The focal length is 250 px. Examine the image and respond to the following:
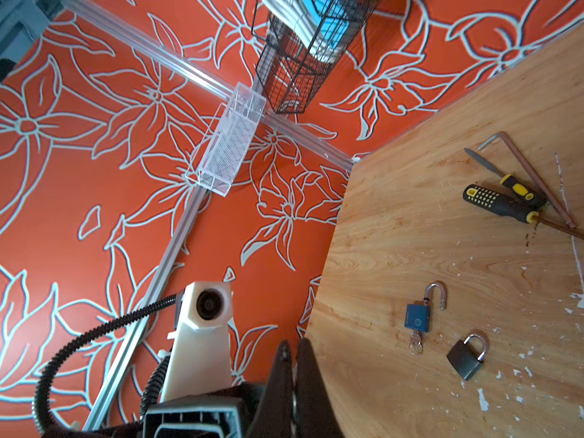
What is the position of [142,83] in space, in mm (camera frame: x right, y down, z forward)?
(-429, -365, 701)

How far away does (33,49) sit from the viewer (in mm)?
622

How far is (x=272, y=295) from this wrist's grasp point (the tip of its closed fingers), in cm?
68.3

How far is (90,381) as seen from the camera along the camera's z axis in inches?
23.09

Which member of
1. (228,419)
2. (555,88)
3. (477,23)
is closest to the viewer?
(228,419)

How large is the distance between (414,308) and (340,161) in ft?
1.91

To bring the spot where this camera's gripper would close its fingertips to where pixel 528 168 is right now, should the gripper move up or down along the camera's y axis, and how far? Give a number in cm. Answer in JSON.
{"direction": "up", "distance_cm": 11.1}

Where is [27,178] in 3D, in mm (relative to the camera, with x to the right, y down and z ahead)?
(-629, -91, 589)

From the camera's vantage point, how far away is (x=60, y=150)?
24.31 inches

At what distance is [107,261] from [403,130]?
0.83 meters

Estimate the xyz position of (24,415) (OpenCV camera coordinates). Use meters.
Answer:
(-0.570, 0.391, 0.541)

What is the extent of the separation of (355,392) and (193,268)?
485 mm

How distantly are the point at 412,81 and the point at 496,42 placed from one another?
0.485 feet

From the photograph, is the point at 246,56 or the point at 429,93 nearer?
the point at 429,93

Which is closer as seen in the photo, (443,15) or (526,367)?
(526,367)

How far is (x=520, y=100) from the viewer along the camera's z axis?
36.9cm

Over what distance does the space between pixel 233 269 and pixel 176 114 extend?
1.510ft

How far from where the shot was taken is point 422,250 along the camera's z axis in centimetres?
43.6

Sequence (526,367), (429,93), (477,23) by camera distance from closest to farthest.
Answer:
(526,367)
(477,23)
(429,93)

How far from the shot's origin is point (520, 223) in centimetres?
30.7

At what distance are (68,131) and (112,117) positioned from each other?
4.07 inches

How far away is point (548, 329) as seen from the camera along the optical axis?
25.0 cm

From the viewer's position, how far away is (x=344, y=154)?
86.5cm

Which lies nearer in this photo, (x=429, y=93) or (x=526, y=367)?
(x=526, y=367)

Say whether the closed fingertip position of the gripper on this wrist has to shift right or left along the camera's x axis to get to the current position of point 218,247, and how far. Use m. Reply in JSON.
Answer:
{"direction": "left", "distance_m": 0.214}

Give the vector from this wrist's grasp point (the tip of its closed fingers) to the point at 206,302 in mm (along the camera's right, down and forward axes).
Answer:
(-67, 13, 99)

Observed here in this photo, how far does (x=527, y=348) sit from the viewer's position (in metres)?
0.26
